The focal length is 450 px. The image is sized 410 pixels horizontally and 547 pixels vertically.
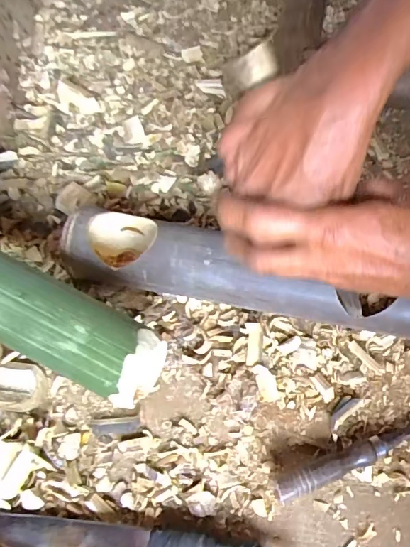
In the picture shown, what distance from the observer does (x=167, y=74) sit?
0.66m

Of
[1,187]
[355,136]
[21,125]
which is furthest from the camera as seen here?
[21,125]

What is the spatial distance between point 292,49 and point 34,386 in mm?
510

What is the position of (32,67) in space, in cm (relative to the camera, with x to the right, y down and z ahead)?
(-21.9, -25.8, 66.4)

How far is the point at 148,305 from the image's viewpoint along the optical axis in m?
0.49

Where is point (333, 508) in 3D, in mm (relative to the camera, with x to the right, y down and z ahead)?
(118, 215, 378)

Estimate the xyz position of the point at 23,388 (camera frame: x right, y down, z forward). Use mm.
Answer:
(-175, 115, 448)

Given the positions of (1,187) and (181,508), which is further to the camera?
(1,187)

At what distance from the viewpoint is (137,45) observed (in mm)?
680

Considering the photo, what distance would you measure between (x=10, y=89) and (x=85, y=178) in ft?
0.52

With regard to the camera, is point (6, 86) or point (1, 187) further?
point (6, 86)

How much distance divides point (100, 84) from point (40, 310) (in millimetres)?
391

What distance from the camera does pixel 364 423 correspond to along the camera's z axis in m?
0.41

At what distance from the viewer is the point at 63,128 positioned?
608 millimetres

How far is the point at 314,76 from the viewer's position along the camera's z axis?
0.942 feet

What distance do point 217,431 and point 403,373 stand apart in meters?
0.20

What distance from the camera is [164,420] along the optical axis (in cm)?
43.2

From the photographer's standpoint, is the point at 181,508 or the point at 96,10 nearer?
the point at 181,508

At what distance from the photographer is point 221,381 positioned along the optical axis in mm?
441

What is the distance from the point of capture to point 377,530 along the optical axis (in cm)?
36.5

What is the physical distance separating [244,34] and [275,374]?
0.51 meters

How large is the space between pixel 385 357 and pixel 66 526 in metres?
0.34

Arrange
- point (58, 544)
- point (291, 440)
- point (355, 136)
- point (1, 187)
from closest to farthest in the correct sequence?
point (355, 136), point (58, 544), point (291, 440), point (1, 187)
